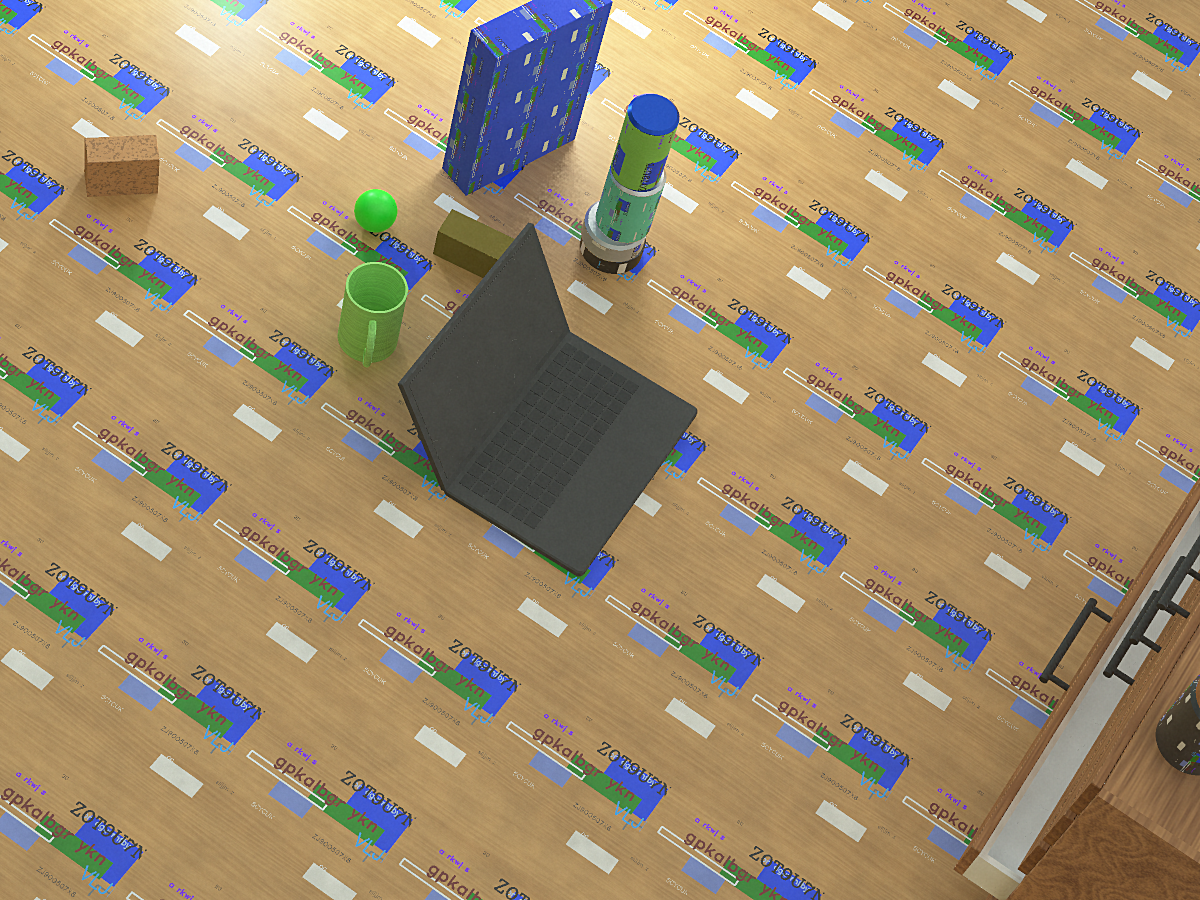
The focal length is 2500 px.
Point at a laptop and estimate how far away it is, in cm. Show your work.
Pixel: (537, 415)
Endpoints: (446, 324), (645, 486)
Apparent size = √((645 - 446)² + (486 - 324)²) = 257 px
Actual size ≈ 33.6 cm
Distance from the camera = focal length · actual size / apparent size = 2500 · 33.6 / 257 = 326.8 cm
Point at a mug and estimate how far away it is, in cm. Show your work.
Pixel: (372, 312)
Endpoints: (362, 361), (381, 263)
Apparent size = √((381 - 362)² + (361 - 263)²) = 100 px
Actual size ≈ 12.7 cm
Distance from the camera = focal length · actual size / apparent size = 2500 · 12.7 / 100 = 317.5 cm
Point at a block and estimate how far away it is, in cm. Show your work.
Pixel: (470, 243)
Endpoints: (439, 230), (498, 258)
Apparent size = √((498 - 439)² + (258 - 230)²) = 65 px
Actual size ≈ 8.5 cm
Distance from the camera = focal length · actual size / apparent size = 2500 · 8.5 / 65 = 326.9 cm
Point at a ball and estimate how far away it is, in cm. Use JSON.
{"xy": [375, 210], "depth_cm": 325.8}
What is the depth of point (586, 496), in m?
3.137
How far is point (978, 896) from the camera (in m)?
2.963
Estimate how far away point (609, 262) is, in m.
3.311
